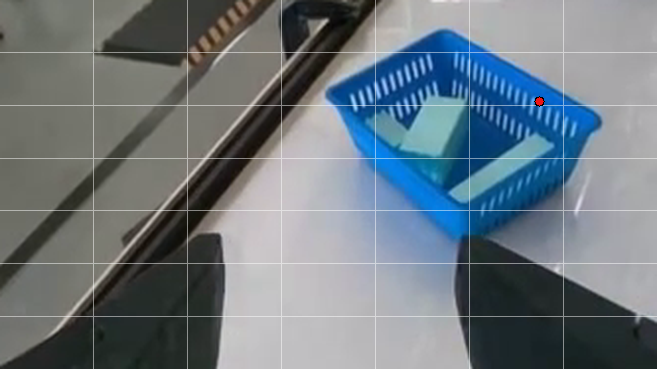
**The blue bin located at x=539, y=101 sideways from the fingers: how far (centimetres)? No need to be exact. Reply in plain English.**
I'd say 16 cm right.

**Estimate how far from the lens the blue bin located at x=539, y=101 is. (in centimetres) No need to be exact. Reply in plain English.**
It's about 43 cm away.

